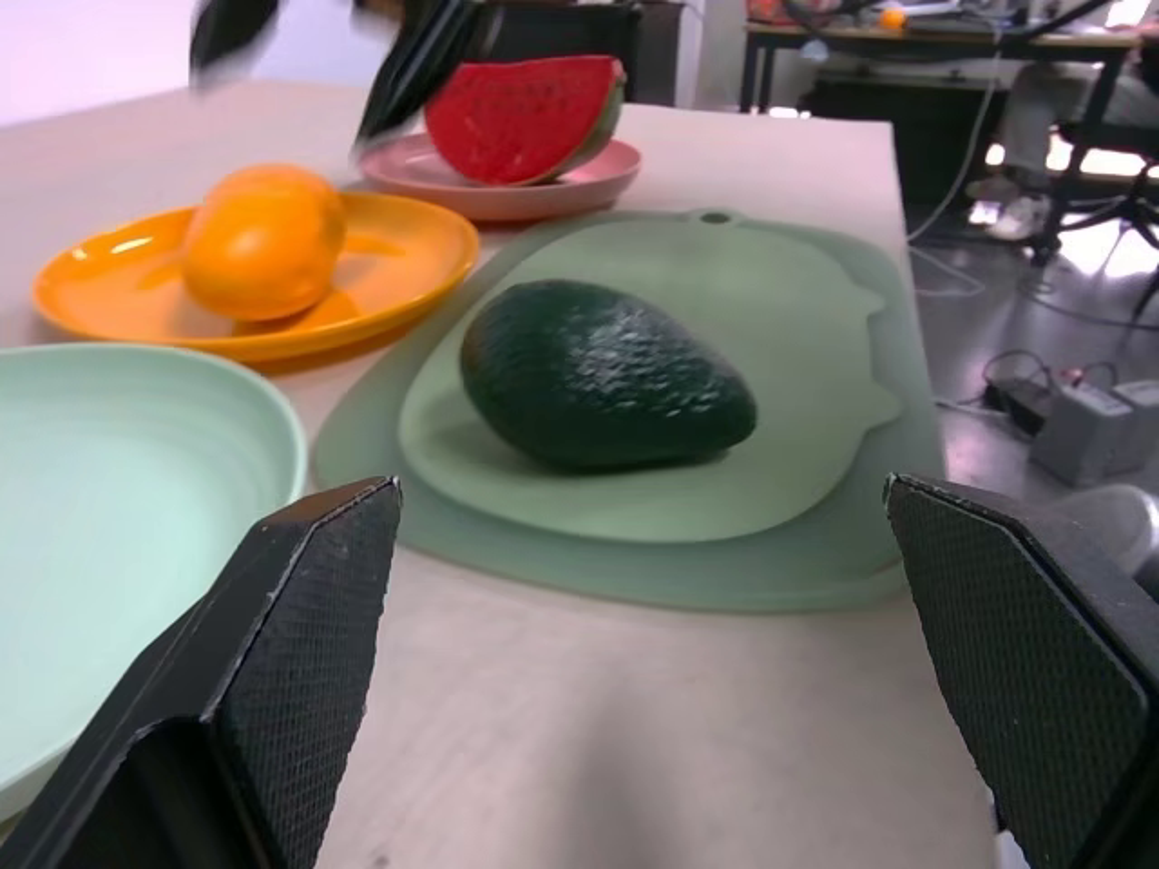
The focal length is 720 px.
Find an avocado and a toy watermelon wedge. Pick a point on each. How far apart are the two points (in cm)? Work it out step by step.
Avocado: pixel (582, 372), depth ≈ 20.5 cm
Toy watermelon wedge: pixel (509, 125), depth ≈ 43.1 cm
Difference across the image ≈ 17.8 cm
Depth difference = 43.1 - 20.5 = 22.6 cm
Straight-line distance = sqrt(difference across the image^2 + depth difference^2) = sqrt(17.8^2 + 22.6^2) = 28.8 cm
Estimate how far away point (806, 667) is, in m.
0.17
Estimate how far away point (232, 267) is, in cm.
27.8
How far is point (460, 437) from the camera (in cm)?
23.2
